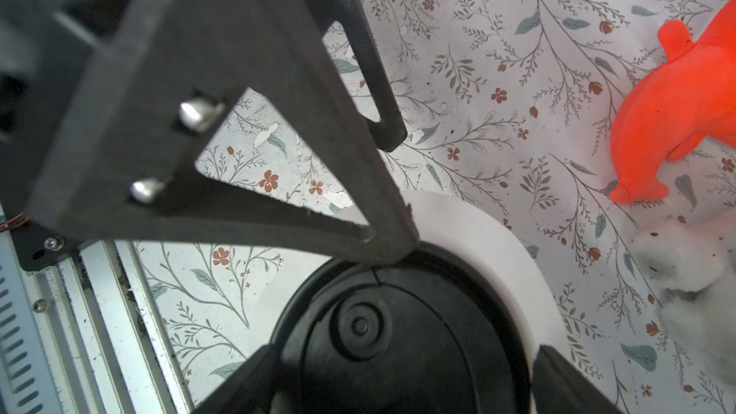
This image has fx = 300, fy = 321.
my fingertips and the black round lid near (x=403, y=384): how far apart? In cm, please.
0.8 cm
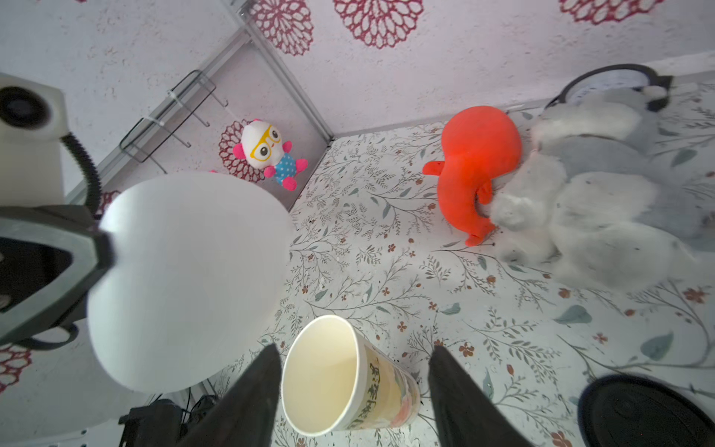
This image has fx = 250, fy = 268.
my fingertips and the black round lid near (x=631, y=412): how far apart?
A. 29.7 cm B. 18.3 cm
A
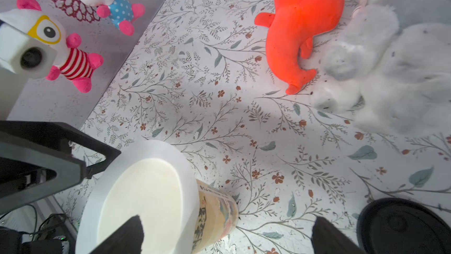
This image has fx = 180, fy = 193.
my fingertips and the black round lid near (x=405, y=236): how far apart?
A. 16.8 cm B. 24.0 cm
B
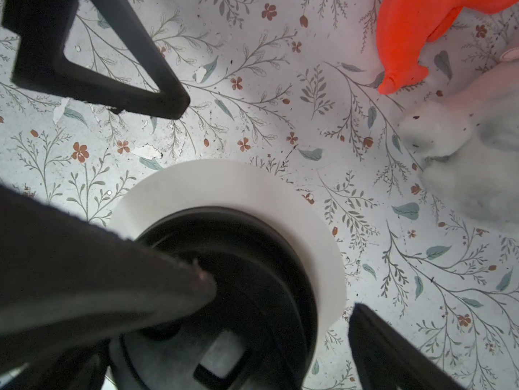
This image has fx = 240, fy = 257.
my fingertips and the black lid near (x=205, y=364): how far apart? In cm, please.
1.7 cm
